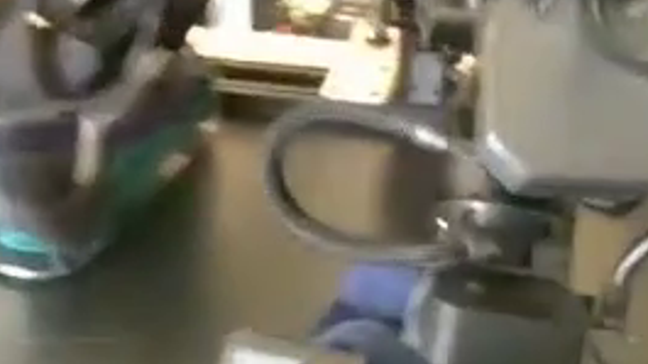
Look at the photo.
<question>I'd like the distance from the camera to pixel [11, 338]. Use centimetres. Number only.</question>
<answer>42.5</answer>
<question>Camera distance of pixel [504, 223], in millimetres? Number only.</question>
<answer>260</answer>
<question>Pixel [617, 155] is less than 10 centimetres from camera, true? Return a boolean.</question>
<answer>false</answer>
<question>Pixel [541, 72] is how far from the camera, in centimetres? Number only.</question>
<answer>21.3</answer>
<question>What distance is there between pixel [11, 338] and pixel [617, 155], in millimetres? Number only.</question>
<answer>336</answer>
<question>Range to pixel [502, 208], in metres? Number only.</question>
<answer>0.259</answer>
